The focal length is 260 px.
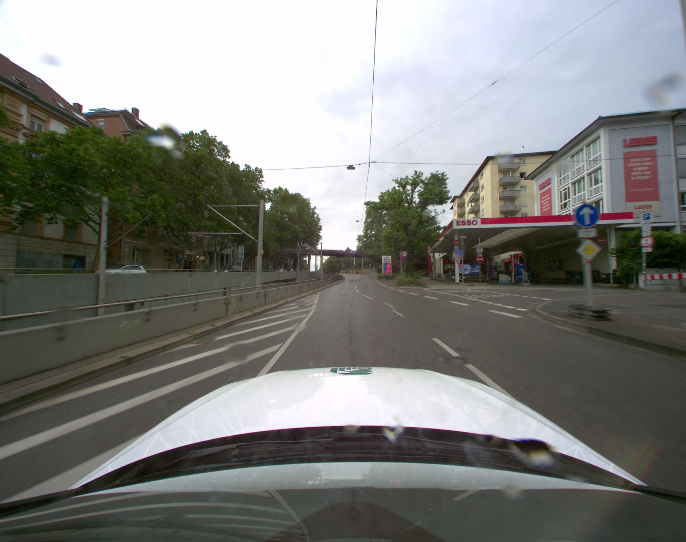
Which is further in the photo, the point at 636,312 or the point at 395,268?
the point at 395,268

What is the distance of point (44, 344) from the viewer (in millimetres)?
3739

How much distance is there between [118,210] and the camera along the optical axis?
25.1 m

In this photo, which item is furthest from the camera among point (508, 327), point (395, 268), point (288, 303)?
point (395, 268)

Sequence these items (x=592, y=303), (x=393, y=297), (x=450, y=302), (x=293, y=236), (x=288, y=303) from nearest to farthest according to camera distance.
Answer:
(x=592, y=303), (x=450, y=302), (x=288, y=303), (x=393, y=297), (x=293, y=236)

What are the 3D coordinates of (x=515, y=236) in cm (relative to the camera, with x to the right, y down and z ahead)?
(2072, -403, 3169)

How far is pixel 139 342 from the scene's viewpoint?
5.26 m

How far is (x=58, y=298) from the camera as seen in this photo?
35.9ft

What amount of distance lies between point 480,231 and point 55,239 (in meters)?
44.1

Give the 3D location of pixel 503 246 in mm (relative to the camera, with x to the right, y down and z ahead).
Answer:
(23089, -3424, 38148)

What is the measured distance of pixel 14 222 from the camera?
2006cm

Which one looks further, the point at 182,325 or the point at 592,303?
the point at 592,303

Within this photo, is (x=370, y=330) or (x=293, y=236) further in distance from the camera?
(x=293, y=236)

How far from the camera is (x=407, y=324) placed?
7290mm

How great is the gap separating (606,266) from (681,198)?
863cm

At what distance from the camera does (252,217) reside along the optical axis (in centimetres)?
4487

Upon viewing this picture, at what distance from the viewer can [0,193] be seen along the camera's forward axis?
19048mm

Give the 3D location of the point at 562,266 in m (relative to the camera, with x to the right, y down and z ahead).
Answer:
(26.91, -0.34, 32.13)

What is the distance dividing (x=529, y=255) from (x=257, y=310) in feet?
144

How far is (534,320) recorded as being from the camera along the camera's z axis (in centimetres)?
723

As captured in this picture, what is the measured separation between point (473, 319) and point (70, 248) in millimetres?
38811

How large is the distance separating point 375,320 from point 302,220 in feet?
224

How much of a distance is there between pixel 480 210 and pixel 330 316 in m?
60.5
